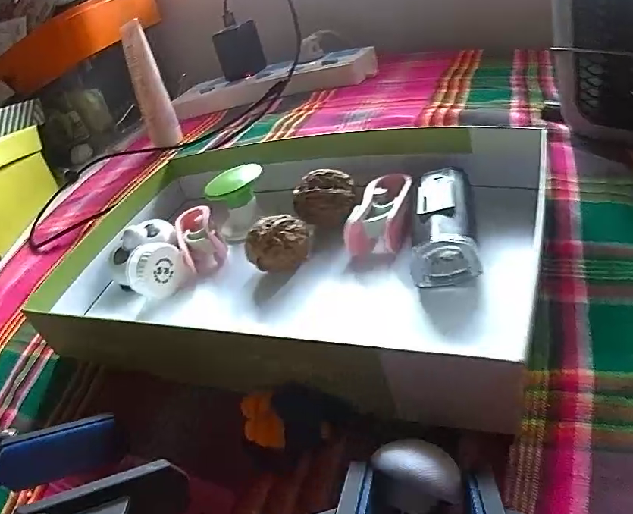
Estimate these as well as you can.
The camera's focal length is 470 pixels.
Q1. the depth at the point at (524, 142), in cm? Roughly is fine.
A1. 21 cm

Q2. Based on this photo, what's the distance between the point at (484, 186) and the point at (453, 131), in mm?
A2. 34 mm

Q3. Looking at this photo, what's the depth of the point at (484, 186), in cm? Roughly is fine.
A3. 23 cm

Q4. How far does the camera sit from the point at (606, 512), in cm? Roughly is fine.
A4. 9 cm

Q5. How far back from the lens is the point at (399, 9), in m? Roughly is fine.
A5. 0.54 m

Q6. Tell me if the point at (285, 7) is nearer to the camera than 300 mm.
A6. no

